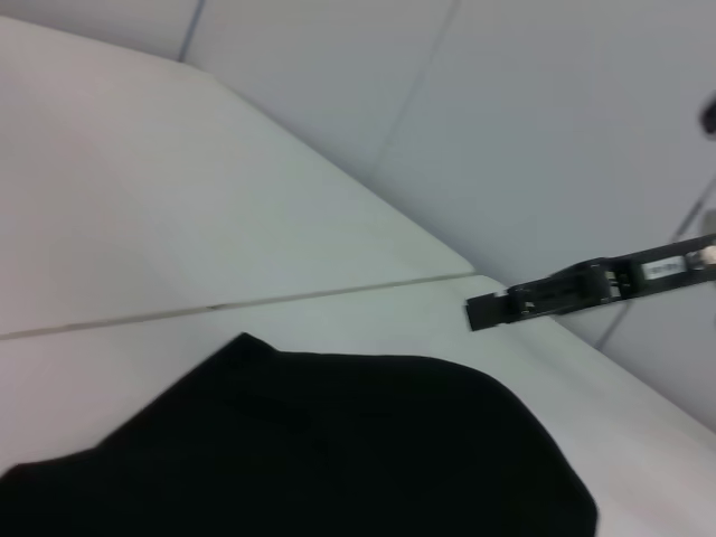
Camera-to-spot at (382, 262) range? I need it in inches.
27.1
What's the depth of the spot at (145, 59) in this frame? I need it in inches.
37.5
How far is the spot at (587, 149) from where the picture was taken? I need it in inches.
30.6
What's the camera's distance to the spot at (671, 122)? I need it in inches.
28.8
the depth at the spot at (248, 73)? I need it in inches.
39.9
